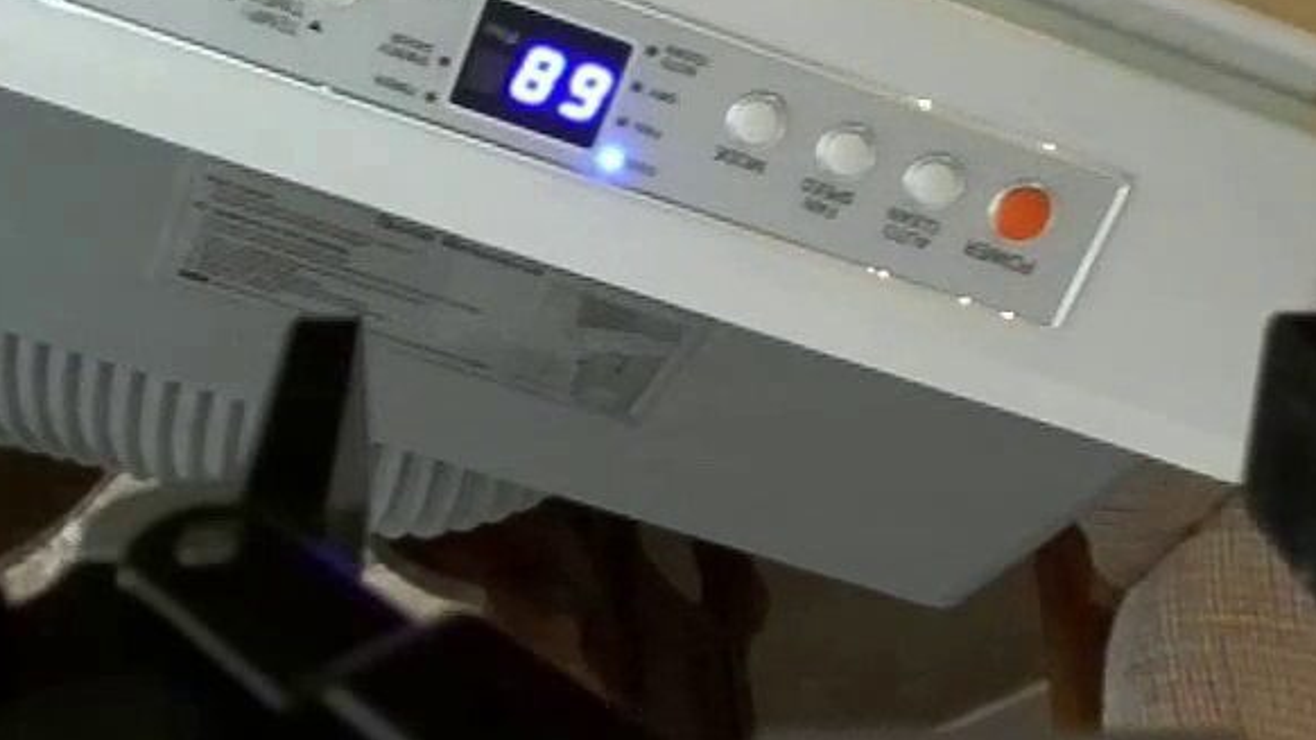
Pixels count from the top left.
[request] The gripper is over the round orange power button at [1025, 200] and must go to the blue display. Which way across the image should it move, left or right?
Options: left | right
[reply] left
[request] Turning the camera which way, right or left, would succeed in moving the round orange power button at [1025, 200] toward the centre of the frame?
Options: right | left
[reply] right
[request] Which of the round orange power button at [1025, 200] or the blue display leaves more empty space between itself and the top of the image?
Options: the round orange power button | the blue display
[reply] the round orange power button
